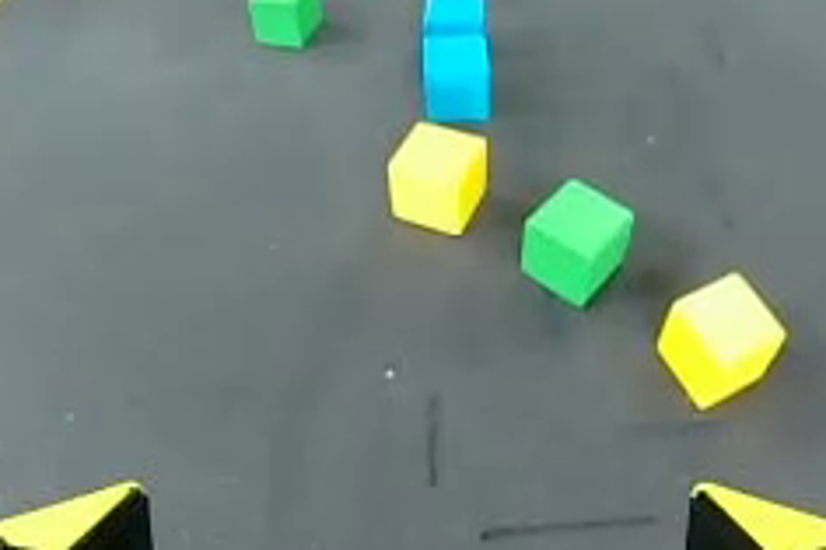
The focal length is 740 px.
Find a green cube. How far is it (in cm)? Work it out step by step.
Position in the image: (582, 229)
Edges: (544, 287), (605, 196)
Apparent size = √((605 − 544)² + (287 − 196)²) = 110 px
Actual size ≈ 4.1 cm
Distance from the camera = focal length × actual size ÷ apparent size = 740 × 4.1 ÷ 110 = 27.6 cm
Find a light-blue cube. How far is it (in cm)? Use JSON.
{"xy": [460, 61], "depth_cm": 33.7}
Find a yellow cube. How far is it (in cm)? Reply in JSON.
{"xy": [722, 334], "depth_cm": 23.4}
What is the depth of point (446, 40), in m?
0.348
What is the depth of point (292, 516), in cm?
22.9
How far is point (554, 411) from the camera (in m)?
0.252
